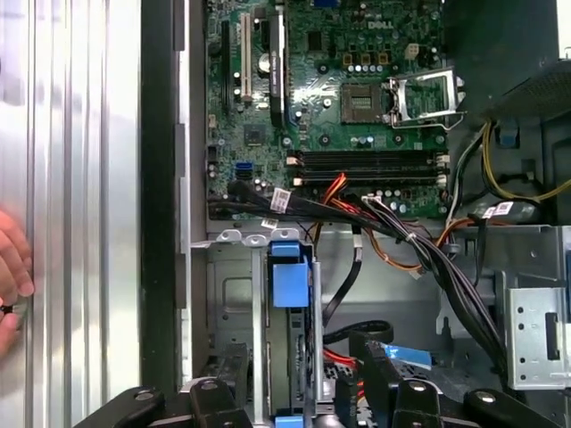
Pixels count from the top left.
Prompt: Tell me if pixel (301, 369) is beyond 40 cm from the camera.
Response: no

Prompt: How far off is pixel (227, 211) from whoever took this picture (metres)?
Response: approximately 0.349 m

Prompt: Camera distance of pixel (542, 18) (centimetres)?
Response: approximately 23.7 cm

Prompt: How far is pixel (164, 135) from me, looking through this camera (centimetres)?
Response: approximately 20.2 cm

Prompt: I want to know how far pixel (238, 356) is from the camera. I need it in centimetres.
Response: approximately 13.6 cm

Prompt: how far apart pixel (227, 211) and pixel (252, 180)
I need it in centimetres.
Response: approximately 4.0 cm

